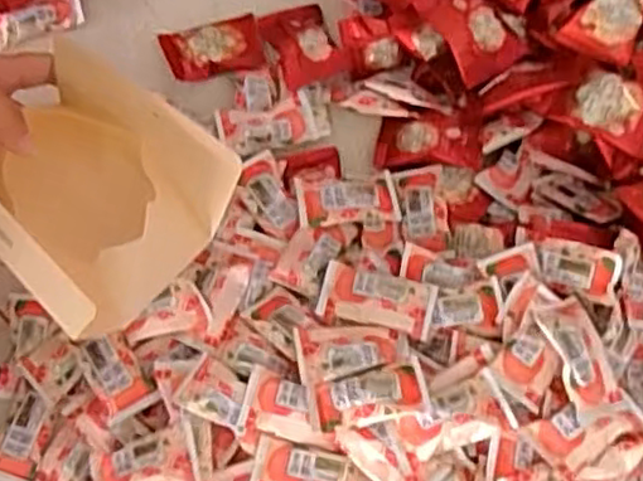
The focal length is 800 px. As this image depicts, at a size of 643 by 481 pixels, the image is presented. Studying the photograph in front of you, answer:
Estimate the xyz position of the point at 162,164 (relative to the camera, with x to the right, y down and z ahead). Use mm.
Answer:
(-90, -43, 446)

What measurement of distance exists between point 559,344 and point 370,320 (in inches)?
4.66

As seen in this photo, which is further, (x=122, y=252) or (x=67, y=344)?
(x=67, y=344)

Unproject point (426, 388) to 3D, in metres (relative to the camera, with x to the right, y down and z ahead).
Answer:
(0.064, 0.091, 0.507)

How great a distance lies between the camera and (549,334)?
20.18 inches

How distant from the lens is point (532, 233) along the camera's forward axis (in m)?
0.563

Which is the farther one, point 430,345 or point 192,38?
point 192,38

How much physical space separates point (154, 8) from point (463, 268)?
32.3 cm

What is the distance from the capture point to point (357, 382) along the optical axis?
0.512 meters

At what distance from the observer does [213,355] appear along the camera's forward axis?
0.540 m

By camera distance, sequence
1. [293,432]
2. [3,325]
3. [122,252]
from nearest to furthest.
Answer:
[122,252]
[293,432]
[3,325]

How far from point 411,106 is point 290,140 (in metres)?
0.095

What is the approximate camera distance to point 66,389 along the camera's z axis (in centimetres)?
55.0

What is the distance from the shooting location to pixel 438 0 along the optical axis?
1.939 ft

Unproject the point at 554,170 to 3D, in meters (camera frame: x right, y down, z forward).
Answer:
(0.174, -0.053, 0.610)

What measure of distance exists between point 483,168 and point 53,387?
348 mm

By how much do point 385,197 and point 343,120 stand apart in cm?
7.3

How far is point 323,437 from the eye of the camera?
50.9 centimetres

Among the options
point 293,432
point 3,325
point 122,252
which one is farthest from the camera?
point 3,325

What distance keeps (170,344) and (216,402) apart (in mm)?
60

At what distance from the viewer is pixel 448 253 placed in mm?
571

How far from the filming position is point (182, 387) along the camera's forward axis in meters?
0.529
